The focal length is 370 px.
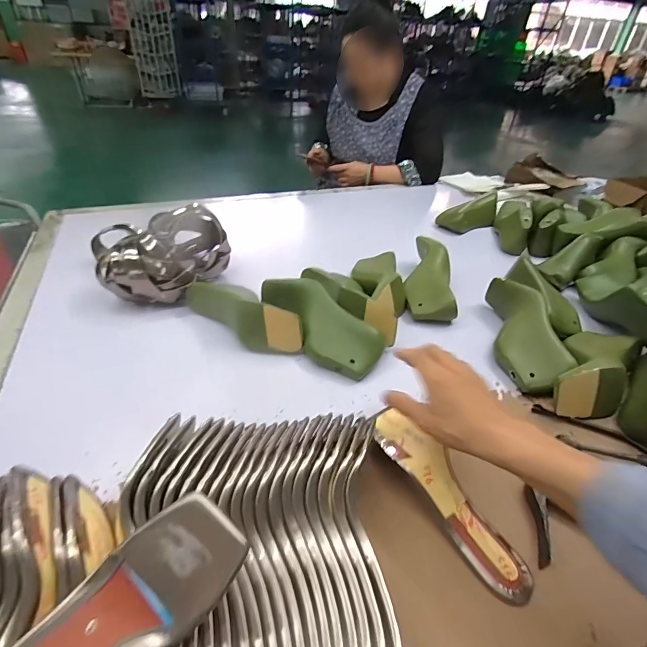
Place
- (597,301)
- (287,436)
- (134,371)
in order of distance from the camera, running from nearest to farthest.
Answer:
(287,436) < (134,371) < (597,301)

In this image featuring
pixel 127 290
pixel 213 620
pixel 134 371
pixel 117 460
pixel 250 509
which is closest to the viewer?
pixel 213 620

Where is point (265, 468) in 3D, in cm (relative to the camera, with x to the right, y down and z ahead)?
(-5.4, 13.4, 34.2)

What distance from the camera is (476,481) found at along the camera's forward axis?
1.481ft

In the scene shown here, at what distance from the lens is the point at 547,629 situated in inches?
12.30

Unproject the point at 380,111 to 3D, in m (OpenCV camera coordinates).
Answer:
(0.198, -0.741, 1.293)

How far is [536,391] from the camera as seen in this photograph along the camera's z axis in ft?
1.687

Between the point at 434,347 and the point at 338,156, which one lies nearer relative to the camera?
the point at 434,347

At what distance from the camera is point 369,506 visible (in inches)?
15.26

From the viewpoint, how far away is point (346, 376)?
535mm

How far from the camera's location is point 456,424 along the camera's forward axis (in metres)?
0.346

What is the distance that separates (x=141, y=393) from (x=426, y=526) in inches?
15.81

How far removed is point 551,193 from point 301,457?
1343 millimetres

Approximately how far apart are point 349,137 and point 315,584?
54.48 inches

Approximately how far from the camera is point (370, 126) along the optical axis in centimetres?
131.4

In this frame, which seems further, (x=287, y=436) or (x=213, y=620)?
(x=287, y=436)

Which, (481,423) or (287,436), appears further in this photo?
(287,436)

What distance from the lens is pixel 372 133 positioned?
130.8cm

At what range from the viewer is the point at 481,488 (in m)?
0.447

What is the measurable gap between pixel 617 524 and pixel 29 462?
21.30 inches

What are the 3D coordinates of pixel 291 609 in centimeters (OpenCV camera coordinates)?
(-2.4, 21.7, 28.1)

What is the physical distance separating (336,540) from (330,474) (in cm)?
5.4

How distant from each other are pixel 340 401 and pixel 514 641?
11.35 inches
